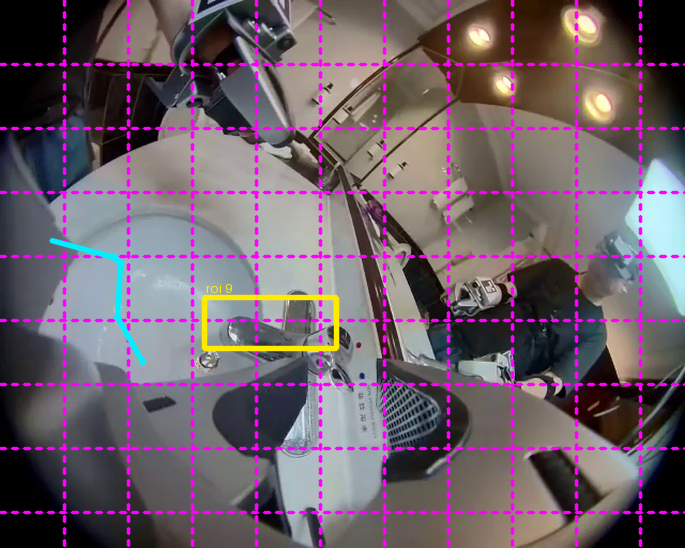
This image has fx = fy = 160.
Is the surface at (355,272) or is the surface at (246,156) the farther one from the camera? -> Farther: the surface at (246,156)
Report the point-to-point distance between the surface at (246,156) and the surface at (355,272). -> Close to 56.8cm.
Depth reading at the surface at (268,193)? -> Estimated at 42.2cm.
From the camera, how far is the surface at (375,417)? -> 18.9cm from the camera.
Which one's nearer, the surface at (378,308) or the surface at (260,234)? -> The surface at (378,308) is in front.
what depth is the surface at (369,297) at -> About 29.6cm from the camera.
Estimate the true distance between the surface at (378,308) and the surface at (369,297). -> Best guess: 3.2cm.
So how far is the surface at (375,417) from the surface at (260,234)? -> It comes to 39.9cm.
